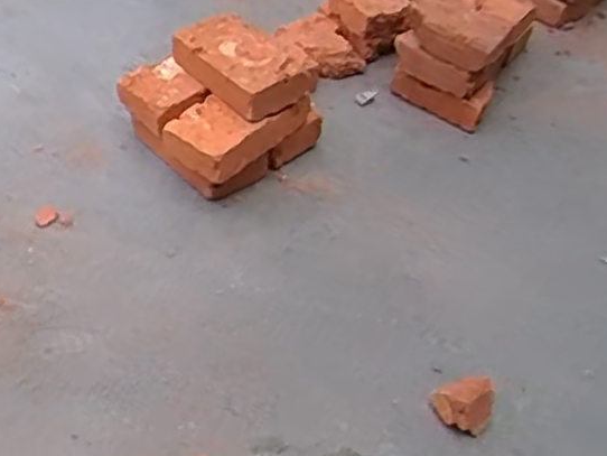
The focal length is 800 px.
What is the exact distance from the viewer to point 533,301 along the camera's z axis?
1.022 m

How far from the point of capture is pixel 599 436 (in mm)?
907

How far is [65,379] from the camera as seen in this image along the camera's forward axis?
880mm

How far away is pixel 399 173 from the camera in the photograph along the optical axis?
117.3 cm

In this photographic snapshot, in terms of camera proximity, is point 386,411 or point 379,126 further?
point 379,126

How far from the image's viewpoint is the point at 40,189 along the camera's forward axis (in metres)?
1.090

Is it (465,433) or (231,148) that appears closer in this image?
(465,433)

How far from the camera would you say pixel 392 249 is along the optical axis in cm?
106.1

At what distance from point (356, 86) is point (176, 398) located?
659 mm

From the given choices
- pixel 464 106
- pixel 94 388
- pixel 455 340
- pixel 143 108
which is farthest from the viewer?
pixel 464 106

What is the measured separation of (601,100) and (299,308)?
28.88 inches

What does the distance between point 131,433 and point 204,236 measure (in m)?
0.296

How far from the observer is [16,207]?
105.9 centimetres

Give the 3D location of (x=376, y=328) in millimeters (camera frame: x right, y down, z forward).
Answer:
(88, 121, 967)

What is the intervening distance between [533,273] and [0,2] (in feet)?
3.301

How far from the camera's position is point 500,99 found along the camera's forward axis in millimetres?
1312

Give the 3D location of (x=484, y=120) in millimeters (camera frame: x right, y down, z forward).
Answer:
(287, -171, 1281)

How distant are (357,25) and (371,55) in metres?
0.055

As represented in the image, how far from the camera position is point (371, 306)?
0.989 m

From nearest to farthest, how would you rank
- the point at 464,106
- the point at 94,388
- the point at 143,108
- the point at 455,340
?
the point at 94,388
the point at 455,340
the point at 143,108
the point at 464,106

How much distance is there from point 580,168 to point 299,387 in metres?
0.572

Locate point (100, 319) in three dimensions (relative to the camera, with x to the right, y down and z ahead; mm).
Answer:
(-239, 108, 935)

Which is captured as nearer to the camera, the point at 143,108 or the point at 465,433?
the point at 465,433
